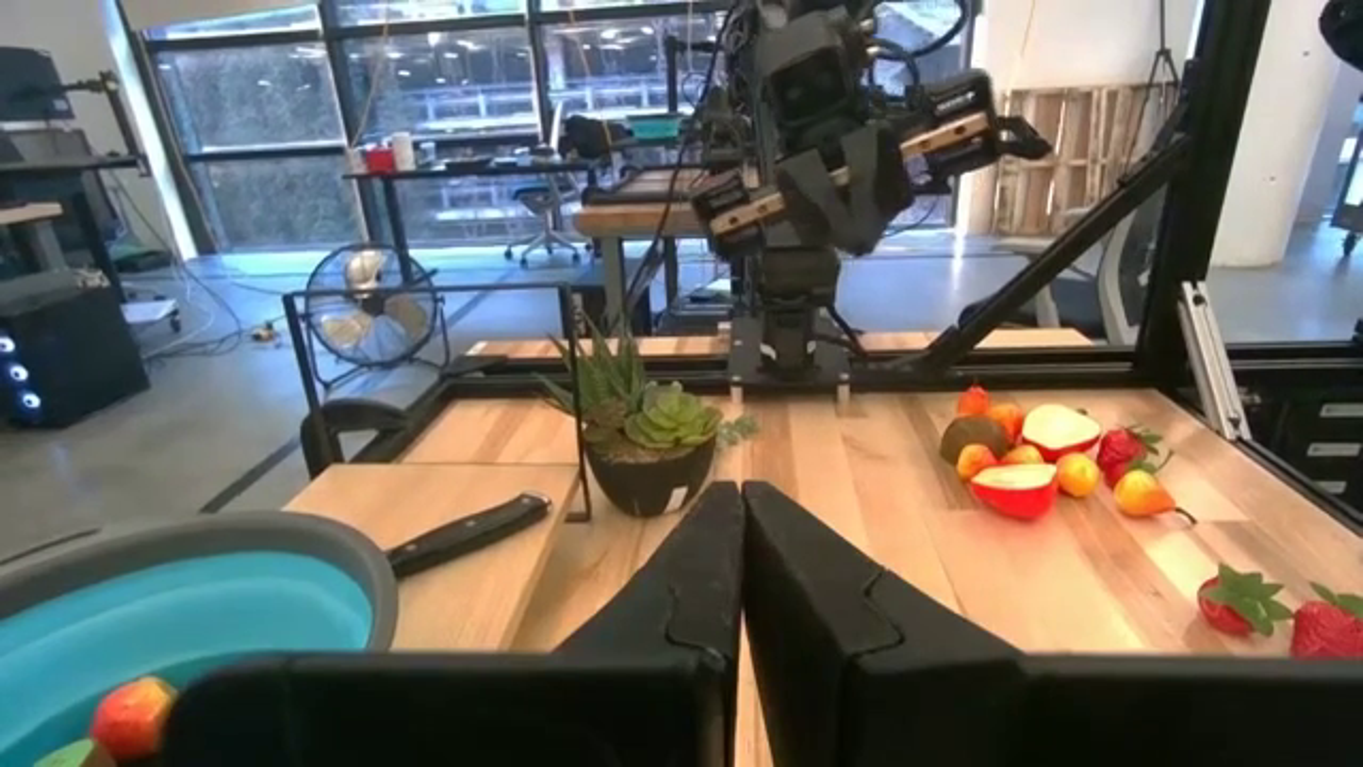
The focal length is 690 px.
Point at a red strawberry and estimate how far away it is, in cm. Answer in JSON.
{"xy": [1238, 604], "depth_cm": 37.0}
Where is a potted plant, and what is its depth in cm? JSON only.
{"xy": [654, 429], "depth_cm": 50.4}
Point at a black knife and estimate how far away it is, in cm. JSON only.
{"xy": [471, 533], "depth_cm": 41.4}
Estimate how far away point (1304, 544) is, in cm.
44.8
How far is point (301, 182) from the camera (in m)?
4.256
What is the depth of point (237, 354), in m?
3.420
